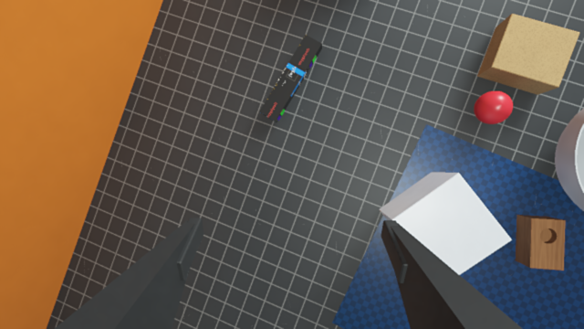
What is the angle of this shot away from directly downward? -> 7°.
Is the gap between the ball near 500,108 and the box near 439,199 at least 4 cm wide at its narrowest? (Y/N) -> Y.
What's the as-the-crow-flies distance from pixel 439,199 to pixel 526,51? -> 23 cm.
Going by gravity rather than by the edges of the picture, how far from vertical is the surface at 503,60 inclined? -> 90°.
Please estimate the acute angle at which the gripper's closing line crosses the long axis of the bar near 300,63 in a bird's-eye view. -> 59°.
